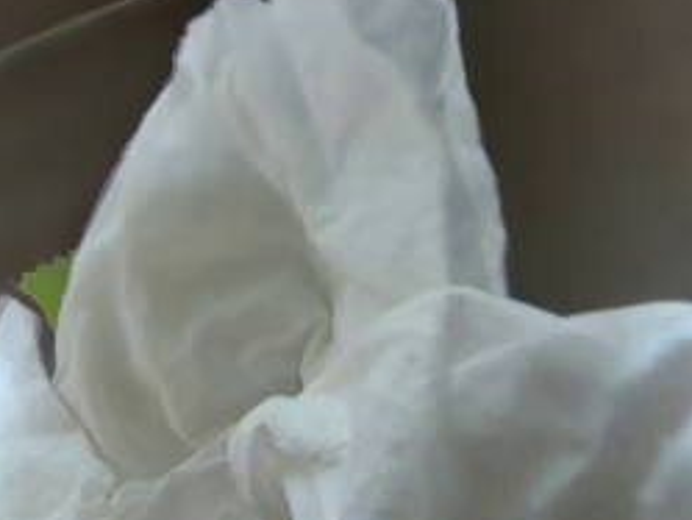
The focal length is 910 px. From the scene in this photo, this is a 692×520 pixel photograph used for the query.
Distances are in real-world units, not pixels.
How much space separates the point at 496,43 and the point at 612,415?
114mm

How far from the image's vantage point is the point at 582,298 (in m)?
0.18

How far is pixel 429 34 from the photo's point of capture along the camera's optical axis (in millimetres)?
157

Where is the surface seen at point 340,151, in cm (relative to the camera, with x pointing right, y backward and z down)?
(-0.1, -13.7, -1.6)

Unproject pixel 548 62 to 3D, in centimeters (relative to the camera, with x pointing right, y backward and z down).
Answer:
(4.1, -17.9, -4.0)

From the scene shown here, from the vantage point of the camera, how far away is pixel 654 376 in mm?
85

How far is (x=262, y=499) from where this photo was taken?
83 mm

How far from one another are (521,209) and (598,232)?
1.6cm

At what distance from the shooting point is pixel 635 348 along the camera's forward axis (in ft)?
0.28

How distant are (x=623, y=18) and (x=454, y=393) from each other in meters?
0.12

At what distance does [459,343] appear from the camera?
85 millimetres

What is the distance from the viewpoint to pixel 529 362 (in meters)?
0.08

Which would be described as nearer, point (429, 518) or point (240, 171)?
point (429, 518)

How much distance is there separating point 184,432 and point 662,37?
4.65 inches

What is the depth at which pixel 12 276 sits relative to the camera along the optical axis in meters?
0.19

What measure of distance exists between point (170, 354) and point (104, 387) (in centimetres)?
1.2

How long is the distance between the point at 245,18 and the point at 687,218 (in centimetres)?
9.2

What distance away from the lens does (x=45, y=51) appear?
193 mm

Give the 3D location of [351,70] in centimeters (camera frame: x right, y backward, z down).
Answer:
(0.1, -14.4, -3.0)
